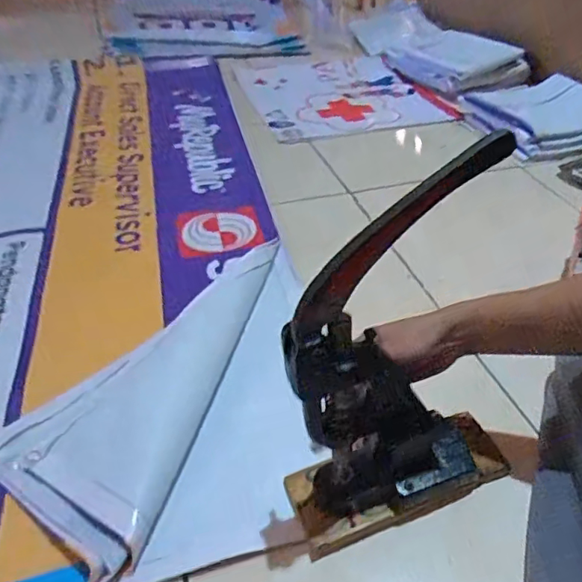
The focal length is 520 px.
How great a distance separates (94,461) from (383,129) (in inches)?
42.17

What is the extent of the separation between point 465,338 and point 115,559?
37.4 centimetres

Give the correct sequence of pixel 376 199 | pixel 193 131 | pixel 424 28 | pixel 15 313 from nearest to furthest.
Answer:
pixel 15 313
pixel 376 199
pixel 193 131
pixel 424 28

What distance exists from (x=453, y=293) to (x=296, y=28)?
1.222 meters

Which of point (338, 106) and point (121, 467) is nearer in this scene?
point (121, 467)

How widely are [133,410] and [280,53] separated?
147.1 cm

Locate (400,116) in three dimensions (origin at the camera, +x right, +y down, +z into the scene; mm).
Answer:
(304, -458, 1402)

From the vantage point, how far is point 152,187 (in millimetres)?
1083

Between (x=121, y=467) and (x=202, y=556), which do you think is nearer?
(x=202, y=556)

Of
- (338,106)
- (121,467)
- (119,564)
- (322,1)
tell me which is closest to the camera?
(119,564)

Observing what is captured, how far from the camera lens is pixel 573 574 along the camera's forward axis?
38.5 cm

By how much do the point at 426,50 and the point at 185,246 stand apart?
1141 mm

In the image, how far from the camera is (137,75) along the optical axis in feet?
5.181

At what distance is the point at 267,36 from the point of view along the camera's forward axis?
1.913m

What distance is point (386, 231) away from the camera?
36.1 cm

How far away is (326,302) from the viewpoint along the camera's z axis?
0.377 meters

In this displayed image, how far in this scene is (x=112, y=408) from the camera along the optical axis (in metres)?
0.628

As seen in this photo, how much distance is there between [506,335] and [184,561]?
0.370 meters

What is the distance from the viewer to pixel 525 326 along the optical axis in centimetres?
46.0

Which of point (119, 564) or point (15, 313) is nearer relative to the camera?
point (119, 564)

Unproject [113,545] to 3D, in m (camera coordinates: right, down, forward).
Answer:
(-0.153, 0.228, 0.477)

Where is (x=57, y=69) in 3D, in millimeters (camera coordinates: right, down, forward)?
(-600, -584, 1603)

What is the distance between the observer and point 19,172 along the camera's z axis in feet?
4.160
